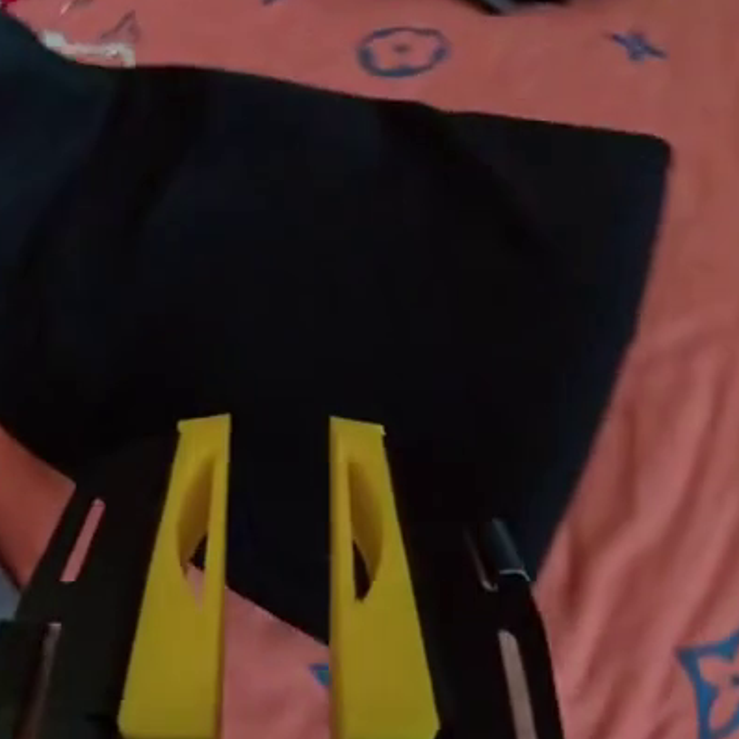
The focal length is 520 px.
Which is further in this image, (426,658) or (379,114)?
(379,114)

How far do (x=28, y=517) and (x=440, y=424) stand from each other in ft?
0.867

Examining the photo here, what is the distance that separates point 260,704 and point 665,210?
0.372 metres

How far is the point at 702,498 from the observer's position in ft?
0.782

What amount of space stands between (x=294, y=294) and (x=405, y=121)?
14.0 centimetres

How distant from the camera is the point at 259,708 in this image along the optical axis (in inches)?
8.89

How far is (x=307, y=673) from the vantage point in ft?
0.756

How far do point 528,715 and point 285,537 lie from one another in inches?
7.82

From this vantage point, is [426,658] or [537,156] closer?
[426,658]

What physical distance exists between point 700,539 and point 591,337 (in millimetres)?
116

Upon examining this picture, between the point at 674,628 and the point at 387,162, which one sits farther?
the point at 387,162

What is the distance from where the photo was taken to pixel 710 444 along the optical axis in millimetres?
248

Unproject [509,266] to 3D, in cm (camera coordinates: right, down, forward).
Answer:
(7.7, -5.6, 28.0)

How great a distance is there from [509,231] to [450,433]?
11.8 centimetres

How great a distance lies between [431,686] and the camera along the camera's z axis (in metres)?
0.063

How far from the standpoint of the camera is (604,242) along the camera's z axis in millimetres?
278

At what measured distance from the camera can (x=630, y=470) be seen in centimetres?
25.0

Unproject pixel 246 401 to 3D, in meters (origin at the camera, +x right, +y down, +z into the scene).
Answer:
(-0.065, 0.017, 0.271)

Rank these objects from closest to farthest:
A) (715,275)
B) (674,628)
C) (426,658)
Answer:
(426,658)
(674,628)
(715,275)

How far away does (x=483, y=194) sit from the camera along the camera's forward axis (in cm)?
29.6

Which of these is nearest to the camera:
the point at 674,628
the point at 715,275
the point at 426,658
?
the point at 426,658

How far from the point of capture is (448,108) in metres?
0.360

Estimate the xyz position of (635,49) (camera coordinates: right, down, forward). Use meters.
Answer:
(0.230, -0.262, 0.367)
